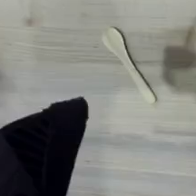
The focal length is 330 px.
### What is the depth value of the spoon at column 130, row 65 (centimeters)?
41.9

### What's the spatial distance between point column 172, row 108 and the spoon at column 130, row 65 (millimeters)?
77

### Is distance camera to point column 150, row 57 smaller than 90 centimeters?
yes

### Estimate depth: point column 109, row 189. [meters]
0.475

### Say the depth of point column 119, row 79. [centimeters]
43.2

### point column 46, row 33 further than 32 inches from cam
no

